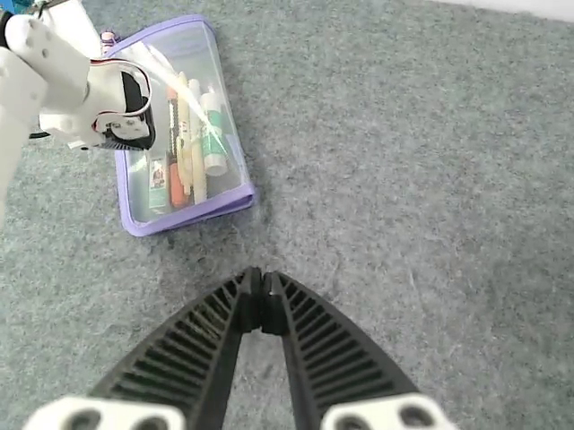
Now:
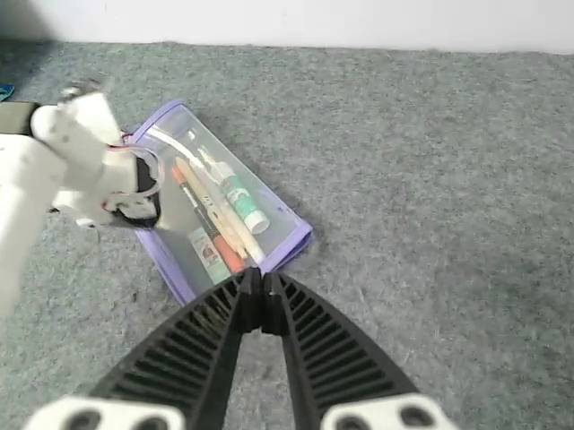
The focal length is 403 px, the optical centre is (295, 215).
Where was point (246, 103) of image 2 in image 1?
[307, 51]
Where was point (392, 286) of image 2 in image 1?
[444, 274]
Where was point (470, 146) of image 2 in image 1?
[555, 131]
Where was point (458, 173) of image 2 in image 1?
[537, 160]
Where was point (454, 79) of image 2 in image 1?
[547, 51]
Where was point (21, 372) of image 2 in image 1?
[53, 303]
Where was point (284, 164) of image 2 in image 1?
[342, 125]
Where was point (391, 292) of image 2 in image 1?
[442, 280]
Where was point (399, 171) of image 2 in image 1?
[469, 149]
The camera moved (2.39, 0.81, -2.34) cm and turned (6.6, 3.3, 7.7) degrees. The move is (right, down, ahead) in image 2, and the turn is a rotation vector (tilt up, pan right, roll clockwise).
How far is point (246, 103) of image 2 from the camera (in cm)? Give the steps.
In image 1: (307, 51)
Lens distortion: small
With the camera's turn undone = (307, 51) rotated by (-6.6, -3.3, -7.7) degrees = (266, 104)
Shift in x = 266 - 246 = 20 px
Pixels from centre = 266 - 295 = -29 px
Depth = (focal length * move right - pixels from centre * move ahead) / shift = (403 * 2.39 - (-29) * (-2.34)) / 20 = (963.17 - 67.86) / 20 = 895.31 / 20 = 44.8 cm
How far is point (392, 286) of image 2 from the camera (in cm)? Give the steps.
In image 1: (444, 274)
Lens distortion: small
With the camera's turn undone = (444, 274) rotated by (-6.6, -3.3, -7.7) degrees = (431, 301)
Shift in x = 431 - 392 = 39 px
Pixels from centre = 431 - 295 = 136 px
Depth = (focal length * move right - pixels from centre * move ahead) / shift = (403 * 2.39 - 136 * (-2.34)) / 39 = (963.17 - (-318.24)) / 39 = 1281.41 / 39 = 32.9 cm
